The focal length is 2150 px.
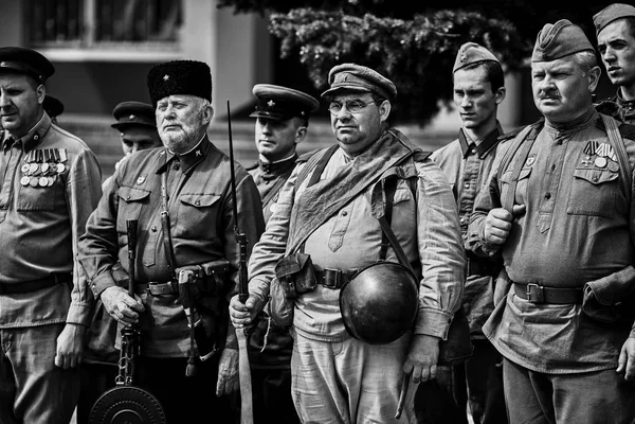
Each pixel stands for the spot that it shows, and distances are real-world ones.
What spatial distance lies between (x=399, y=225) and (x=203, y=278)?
1.54 m

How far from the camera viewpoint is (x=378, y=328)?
30.6ft

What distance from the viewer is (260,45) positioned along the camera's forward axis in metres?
29.8

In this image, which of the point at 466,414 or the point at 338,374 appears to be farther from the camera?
the point at 466,414

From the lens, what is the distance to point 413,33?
46.7ft

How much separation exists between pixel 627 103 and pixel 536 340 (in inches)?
59.9

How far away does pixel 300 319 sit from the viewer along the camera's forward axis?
10113mm

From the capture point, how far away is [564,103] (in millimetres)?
9676

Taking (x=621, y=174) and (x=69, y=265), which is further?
(x=69, y=265)

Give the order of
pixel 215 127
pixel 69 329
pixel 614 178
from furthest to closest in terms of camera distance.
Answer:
pixel 215 127, pixel 69 329, pixel 614 178

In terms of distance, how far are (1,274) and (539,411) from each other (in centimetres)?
364

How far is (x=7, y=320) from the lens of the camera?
39.6 feet

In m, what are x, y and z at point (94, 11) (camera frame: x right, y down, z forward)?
(-3.28, -2.95, 31.59)

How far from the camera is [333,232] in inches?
393

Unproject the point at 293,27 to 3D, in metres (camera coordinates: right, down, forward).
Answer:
(-0.17, -1.29, 14.93)

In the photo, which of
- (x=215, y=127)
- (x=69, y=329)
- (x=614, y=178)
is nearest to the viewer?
(x=614, y=178)

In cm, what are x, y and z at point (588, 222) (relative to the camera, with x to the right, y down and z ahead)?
(119, 4, 941)

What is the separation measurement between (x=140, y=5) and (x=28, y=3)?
2.08 meters

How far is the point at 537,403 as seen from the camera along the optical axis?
9839mm

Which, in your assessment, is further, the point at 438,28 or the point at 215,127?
the point at 215,127

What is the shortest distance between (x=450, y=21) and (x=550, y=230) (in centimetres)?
484

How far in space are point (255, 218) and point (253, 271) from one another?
34.2 inches

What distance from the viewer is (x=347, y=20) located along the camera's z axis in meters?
14.6
